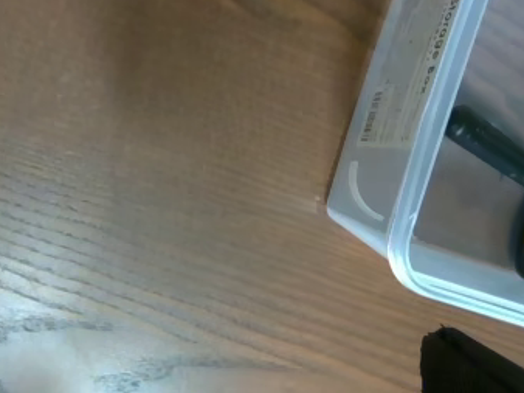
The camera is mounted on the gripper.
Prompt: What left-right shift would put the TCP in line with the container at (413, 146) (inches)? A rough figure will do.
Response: right by 3

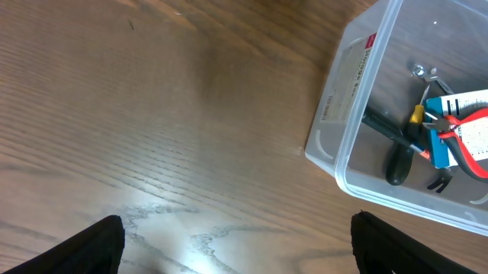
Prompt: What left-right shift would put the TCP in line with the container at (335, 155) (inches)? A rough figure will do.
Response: right by 3

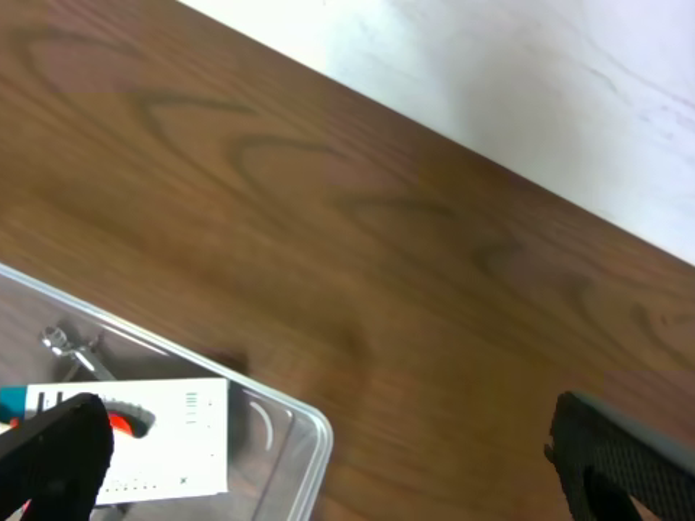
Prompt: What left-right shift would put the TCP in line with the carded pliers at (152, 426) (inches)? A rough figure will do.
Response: left by 5

